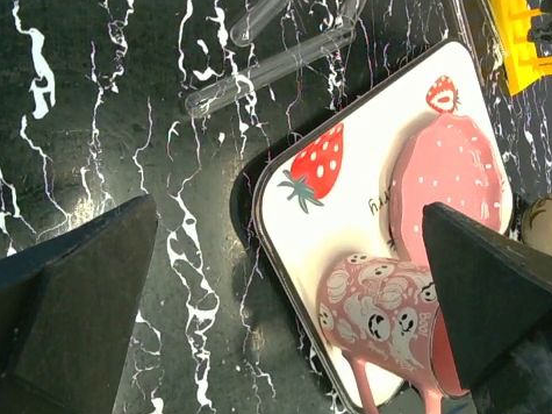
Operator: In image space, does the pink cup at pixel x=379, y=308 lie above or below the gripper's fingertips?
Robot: below
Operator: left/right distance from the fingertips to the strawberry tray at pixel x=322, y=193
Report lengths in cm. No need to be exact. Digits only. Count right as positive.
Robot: 2
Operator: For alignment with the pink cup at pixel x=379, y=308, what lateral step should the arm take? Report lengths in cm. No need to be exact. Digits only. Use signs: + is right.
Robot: 6
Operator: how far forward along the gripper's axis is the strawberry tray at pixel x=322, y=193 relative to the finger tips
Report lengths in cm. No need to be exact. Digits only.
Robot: 15
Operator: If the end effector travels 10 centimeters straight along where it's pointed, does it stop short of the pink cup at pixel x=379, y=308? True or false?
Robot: false
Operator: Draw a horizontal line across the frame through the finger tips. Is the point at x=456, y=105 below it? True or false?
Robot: false
